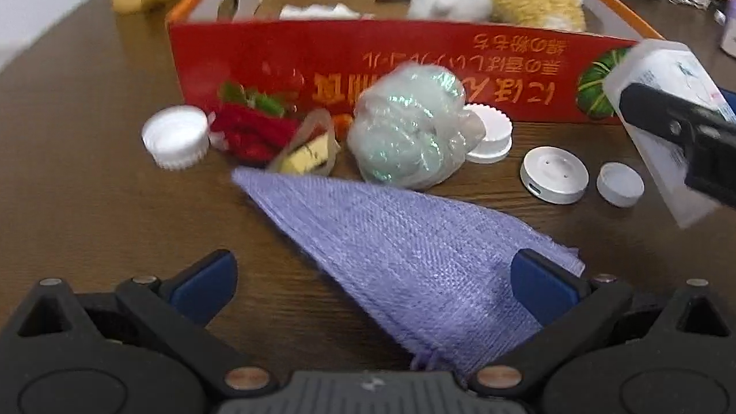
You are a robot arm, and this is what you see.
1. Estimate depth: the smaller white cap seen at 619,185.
21.8 centimetres.
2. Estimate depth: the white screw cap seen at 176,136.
22.7 centimetres.
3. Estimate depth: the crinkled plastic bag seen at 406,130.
19.0 centimetres.
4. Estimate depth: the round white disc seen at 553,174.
22.4 centimetres.
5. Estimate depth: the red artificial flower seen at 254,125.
20.3 centimetres.
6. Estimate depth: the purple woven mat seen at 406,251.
16.1 centimetres.
